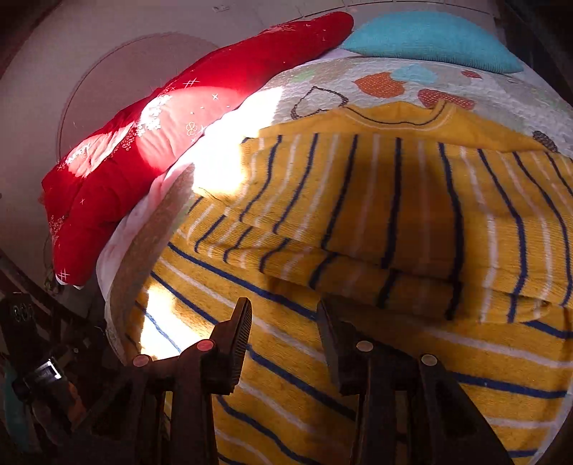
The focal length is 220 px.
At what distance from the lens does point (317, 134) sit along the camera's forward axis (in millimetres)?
202

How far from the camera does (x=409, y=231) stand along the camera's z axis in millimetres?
114

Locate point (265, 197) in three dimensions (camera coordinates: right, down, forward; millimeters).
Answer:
(-16, -44, 193)

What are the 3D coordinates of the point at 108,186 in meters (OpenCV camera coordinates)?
(-0.382, -0.131, 0.356)

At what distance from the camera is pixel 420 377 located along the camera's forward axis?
5.4 centimetres

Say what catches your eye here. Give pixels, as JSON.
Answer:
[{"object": "teal pillow", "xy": [430, 36]}]

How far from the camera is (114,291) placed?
0.271 meters

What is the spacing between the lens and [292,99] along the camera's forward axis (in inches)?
13.96

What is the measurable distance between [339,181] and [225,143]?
0.907 ft

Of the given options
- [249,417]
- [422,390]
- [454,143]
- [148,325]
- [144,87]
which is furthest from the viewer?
[144,87]

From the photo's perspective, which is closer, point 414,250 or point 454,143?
point 414,250

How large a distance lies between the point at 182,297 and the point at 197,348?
0.132 metres

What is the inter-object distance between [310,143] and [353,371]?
7.74 inches

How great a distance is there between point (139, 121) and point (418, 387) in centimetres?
60.1

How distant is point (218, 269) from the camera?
18.9cm

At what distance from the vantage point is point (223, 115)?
474 mm

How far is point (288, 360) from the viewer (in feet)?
0.379

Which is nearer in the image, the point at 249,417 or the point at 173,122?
the point at 249,417
